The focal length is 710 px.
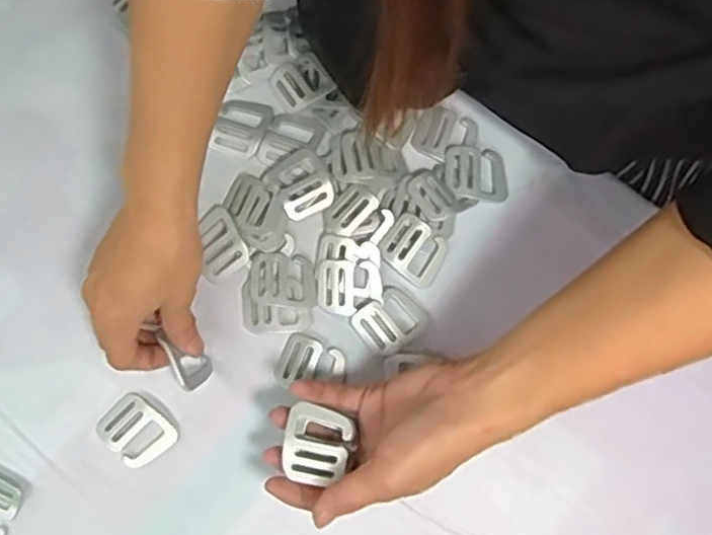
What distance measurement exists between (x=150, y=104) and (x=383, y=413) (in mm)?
221

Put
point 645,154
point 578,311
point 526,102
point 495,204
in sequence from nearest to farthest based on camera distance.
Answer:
point 578,311 → point 526,102 → point 645,154 → point 495,204

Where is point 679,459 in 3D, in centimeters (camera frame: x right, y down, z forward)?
(22.0, 13.0, 48.1)

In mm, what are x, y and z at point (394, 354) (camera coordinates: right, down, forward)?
(27, 60, 487)

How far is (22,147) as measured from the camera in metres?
0.54

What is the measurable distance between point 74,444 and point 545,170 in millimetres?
385

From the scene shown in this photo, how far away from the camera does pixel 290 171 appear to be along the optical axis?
51.2 cm

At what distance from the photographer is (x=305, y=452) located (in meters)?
0.42

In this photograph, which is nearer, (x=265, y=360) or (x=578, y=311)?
(x=578, y=311)

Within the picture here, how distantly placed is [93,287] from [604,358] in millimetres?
285

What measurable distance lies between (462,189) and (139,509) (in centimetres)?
31.3

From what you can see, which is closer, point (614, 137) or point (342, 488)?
point (342, 488)

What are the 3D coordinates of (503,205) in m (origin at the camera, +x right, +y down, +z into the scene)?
(0.108, -0.045, 0.515)

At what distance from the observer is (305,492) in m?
0.42

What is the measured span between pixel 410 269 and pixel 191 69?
0.21 m

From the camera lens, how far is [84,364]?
0.50m

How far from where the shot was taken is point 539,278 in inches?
19.91

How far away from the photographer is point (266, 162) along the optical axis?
1.721ft

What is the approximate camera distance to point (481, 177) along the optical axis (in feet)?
1.70

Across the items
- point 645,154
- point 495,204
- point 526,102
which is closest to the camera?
point 526,102

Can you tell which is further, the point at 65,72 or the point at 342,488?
the point at 65,72

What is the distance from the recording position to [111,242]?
1.373ft

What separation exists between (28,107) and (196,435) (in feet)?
0.94
